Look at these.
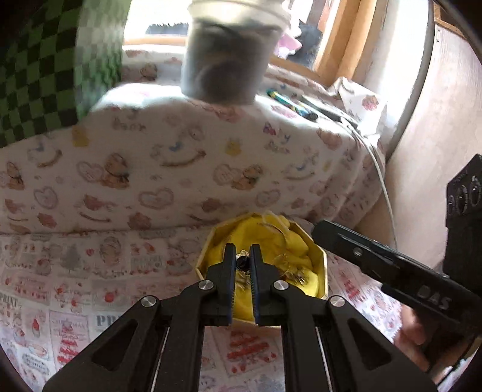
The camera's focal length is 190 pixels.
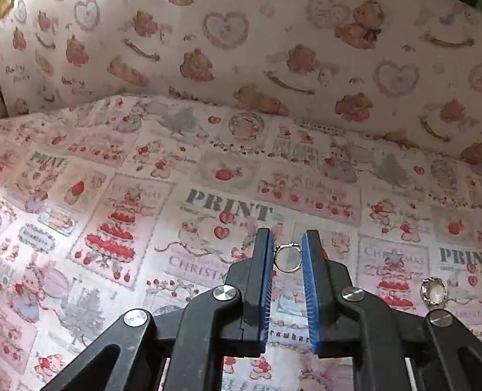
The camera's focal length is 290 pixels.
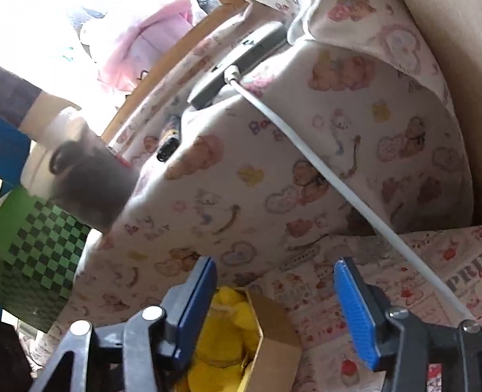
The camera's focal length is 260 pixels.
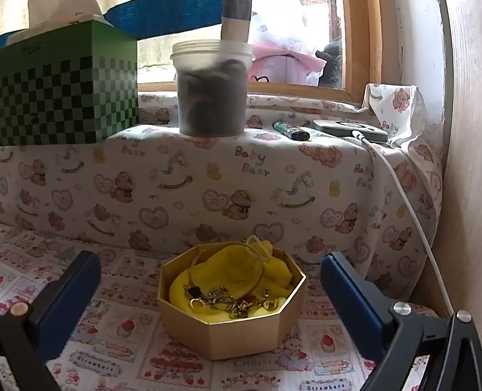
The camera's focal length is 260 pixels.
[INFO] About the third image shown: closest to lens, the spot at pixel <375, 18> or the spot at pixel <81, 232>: The spot at pixel <375, 18>
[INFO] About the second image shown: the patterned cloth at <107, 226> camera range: 17.5 centimetres
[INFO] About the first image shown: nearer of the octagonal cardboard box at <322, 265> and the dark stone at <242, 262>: The dark stone
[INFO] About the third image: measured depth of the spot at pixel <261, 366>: 14.1 centimetres
